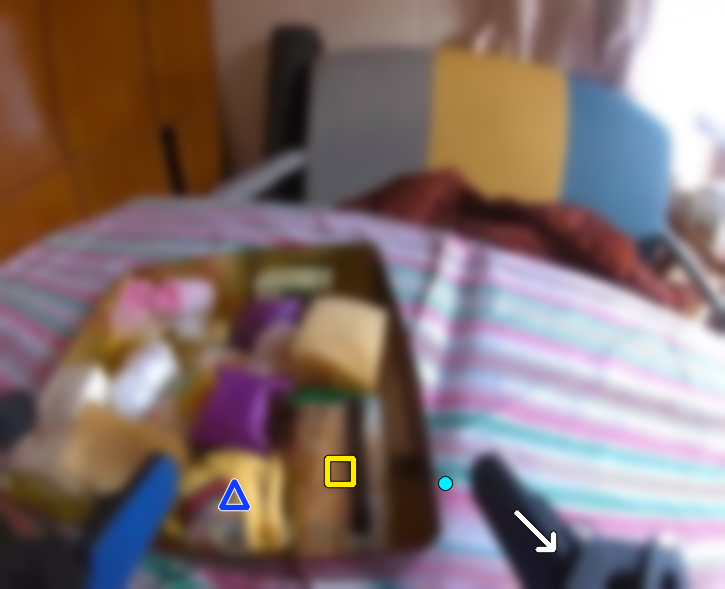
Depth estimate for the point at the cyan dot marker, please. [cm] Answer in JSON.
{"result_cm": 19.7}

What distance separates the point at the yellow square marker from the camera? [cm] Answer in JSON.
{"result_cm": 16.4}

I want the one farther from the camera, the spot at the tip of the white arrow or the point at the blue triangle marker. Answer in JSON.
{"result": "point at the blue triangle marker"}

